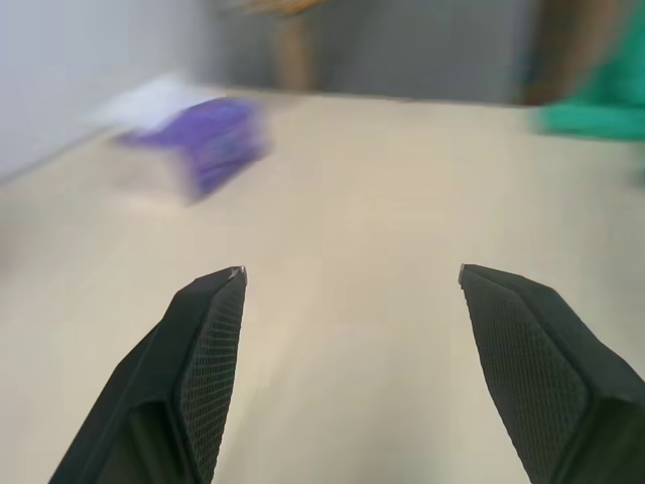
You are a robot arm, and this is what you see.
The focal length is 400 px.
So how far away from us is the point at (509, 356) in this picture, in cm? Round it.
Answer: 8 centimetres
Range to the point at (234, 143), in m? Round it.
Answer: 0.43 metres
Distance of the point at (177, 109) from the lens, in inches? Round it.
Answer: 16 inches
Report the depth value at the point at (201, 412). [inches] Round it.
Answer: 3 inches
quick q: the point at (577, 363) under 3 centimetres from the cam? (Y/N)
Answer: N
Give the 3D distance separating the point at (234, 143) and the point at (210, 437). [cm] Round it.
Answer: 39 centimetres
